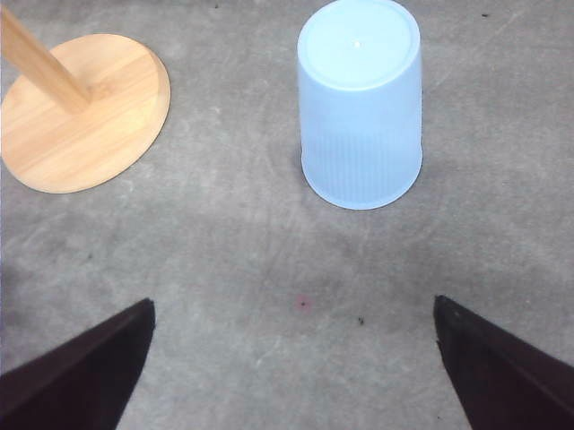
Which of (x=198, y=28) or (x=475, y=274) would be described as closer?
(x=475, y=274)

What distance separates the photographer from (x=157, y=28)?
366mm

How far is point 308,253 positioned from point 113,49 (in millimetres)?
246

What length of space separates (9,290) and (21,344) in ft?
0.138

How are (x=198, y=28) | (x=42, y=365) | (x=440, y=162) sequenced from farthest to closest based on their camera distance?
(x=198, y=28) → (x=440, y=162) → (x=42, y=365)

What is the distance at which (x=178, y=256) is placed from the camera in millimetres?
281

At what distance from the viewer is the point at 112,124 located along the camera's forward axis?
317 mm

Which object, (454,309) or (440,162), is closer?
(454,309)

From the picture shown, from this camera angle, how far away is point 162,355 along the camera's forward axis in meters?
0.258

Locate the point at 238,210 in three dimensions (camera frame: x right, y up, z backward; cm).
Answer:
(-4.0, 0.3, -28.7)

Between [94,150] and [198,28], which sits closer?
[94,150]

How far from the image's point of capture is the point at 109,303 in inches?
10.88

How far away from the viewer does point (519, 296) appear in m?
0.238

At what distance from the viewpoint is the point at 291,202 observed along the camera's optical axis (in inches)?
11.14

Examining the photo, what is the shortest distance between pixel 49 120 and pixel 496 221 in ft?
1.113

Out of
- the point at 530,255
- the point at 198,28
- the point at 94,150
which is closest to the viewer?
the point at 530,255

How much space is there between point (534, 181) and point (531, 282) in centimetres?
6.7

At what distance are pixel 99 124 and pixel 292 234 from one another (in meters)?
0.178

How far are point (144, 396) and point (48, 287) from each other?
0.355 ft

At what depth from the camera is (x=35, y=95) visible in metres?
0.337

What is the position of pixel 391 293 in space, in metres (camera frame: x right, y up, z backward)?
(0.059, -0.049, -0.250)

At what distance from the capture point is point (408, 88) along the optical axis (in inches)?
7.52

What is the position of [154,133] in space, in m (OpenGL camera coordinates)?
(-0.110, 0.063, -0.319)
